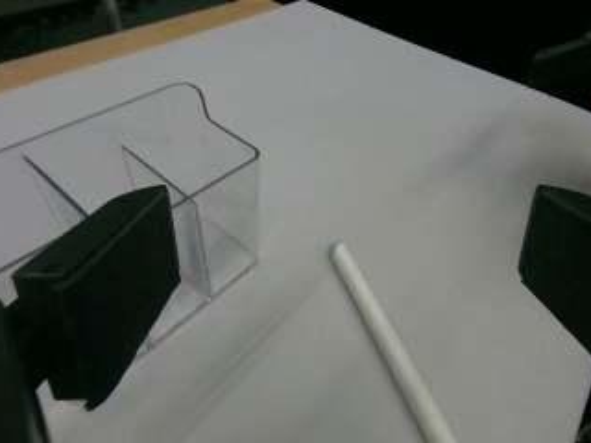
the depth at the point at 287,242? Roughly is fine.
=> Around 11 inches
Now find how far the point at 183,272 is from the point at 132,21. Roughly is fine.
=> Around 90 inches
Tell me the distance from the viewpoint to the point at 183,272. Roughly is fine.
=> Around 8 inches
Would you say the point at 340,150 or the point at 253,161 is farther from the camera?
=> The point at 340,150
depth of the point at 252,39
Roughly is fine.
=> Around 20 inches
